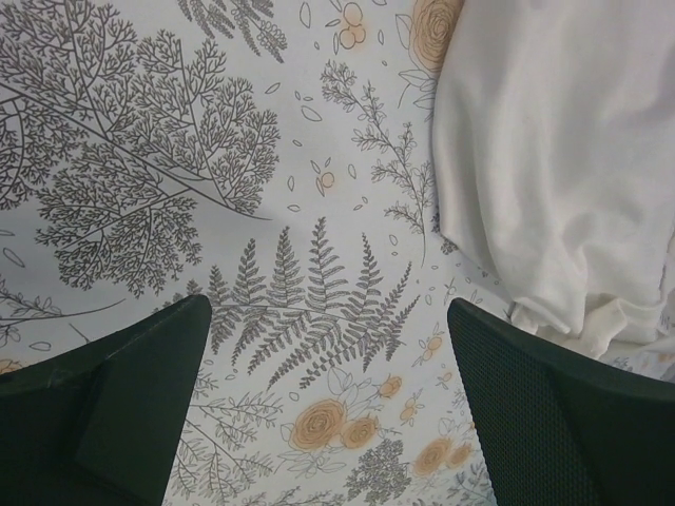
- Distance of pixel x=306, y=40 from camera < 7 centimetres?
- no
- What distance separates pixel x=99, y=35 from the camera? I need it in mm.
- It's about 136 millimetres away.
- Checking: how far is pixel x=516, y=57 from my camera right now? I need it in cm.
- About 19.4 centimetres.
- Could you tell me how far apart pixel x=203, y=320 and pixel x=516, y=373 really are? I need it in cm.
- Straight line: 10.0 centimetres.
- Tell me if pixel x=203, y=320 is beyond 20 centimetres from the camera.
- no
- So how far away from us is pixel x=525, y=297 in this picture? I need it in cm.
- I'd say 25.8 centimetres.
